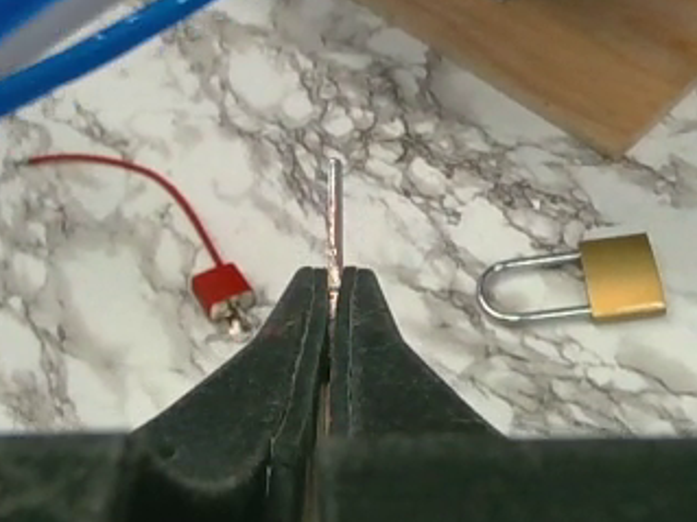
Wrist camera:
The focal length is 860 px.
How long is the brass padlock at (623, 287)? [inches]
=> 4.6 in.
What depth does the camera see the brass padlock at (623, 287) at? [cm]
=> 53.7 cm.
